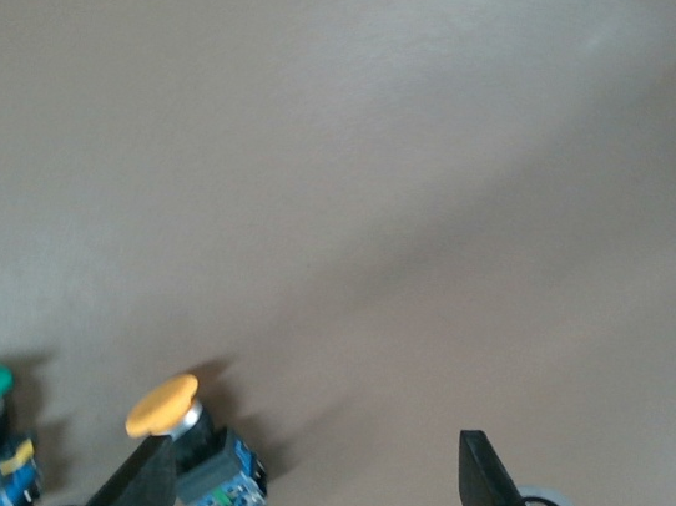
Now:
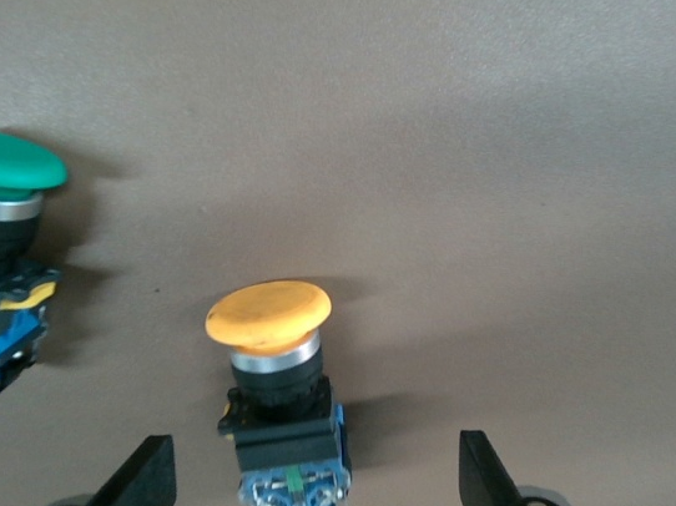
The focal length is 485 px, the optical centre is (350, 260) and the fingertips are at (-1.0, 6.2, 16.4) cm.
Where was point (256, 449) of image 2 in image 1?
[186, 488]
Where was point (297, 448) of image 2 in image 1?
[211, 476]
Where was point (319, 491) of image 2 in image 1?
[242, 498]
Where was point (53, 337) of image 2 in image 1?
[46, 474]
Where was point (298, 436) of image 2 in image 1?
[209, 469]
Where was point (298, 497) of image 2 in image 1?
out of view
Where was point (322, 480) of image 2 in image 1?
[241, 491]
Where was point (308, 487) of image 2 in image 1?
[234, 499]
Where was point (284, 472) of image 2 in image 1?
[212, 495]
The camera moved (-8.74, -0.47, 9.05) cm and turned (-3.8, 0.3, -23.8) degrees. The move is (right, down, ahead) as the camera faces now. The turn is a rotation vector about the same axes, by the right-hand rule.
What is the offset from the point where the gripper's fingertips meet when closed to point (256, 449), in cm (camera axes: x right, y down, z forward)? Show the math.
Same point in image 1: (186, 488)
Lens distortion: small
With the camera's turn undone = (186, 488) rotated by (3.8, -0.3, 23.8) degrees = (117, 368)
Parallax in x = 117 - 256 = -139 px
Pixels from centre = 117 - 350 = -233 px
Depth = (focal length * move right - pixels from centre * move ahead) / parallax = (485 * (-8.74) - (-233) * 9.05) / (-139) = (-4238.9 - (-2108.65)) / (-139) = -2130.25 / (-139) = 15.3 cm
Right of the camera = (x - centre x) * depth / focal length = (256 - 350) * 15.3 / 485 = -3.0 cm
Down from the camera = (y - centre y) * depth / focal length = (449 - 260) * 15.3 / 485 = 6.0 cm
From the fingertips = (right, down, depth) - fingertips = (-3.0, 6.0, 15.3) - (-1.0, 6.2, 16.4) = (-2.0, -0.2, -1.1) cm
Between the fingers? yes
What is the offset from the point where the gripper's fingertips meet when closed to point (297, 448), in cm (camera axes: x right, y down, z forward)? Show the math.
Same point in image 1: (211, 476)
Lens distortion: small
With the camera's turn undone = (211, 476) rotated by (3.8, -0.3, 23.8) degrees = (144, 367)
Parallax in x = 144 - 297 = -153 px
Pixels from centre = 144 - 350 = -206 px
Depth = (focal length * move right - pixels from centre * move ahead) / parallax = (485 * (-8.74) - (-206) * 9.05) / (-153) = (-4238.9 - (-1864.3)) / (-153) = -2374.6 / (-153) = 15.5 cm
Right of the camera = (x - centre x) * depth / focal length = (297 - 350) * 15.5 / 485 = -1.7 cm
Down from the camera = (y - centre y) * depth / focal length = (448 - 260) * 15.5 / 485 = 6.0 cm
From the fingertips = (right, down, depth) - fingertips = (-1.7, 6.0, 15.5) - (-1.0, 6.2, 16.4) = (-0.7, -0.2, -0.9) cm
Between the fingers? yes
